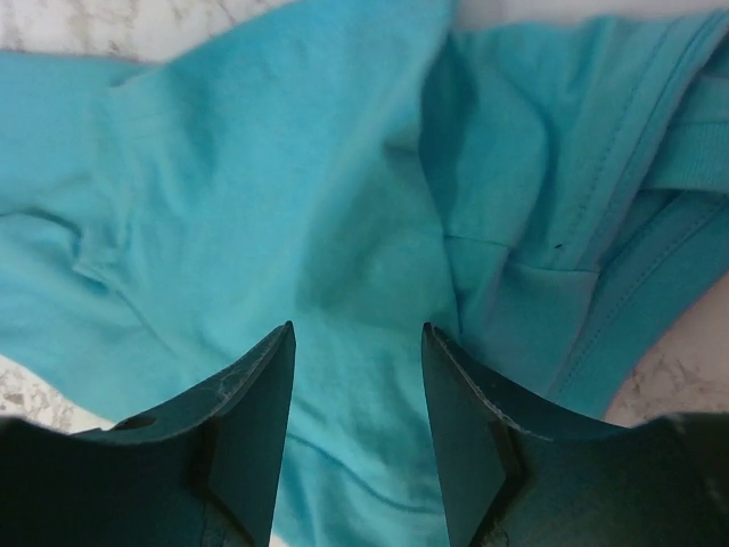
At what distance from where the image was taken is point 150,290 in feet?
0.653

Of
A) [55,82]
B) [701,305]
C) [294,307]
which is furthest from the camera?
[55,82]

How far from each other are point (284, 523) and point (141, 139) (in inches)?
6.66

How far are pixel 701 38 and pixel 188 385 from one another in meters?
0.217

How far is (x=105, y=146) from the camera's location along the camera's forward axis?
19.7cm

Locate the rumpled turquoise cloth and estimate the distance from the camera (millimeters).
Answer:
(285, 194), 160 millimeters

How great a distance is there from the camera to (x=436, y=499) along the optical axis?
6.34 inches

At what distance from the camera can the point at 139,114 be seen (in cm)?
17.5

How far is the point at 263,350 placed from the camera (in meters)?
0.117

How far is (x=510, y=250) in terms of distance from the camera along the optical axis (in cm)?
12.9

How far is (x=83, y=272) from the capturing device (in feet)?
0.709

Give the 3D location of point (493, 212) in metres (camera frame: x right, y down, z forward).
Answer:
(0.038, -0.018, 0.129)

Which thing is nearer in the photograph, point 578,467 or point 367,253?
point 578,467

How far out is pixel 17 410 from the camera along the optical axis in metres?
0.310

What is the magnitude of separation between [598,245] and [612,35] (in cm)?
5.3

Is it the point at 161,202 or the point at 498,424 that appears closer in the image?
the point at 498,424

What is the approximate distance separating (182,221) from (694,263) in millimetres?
178

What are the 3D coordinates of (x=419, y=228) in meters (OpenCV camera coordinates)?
(0.018, -0.014, 0.138)
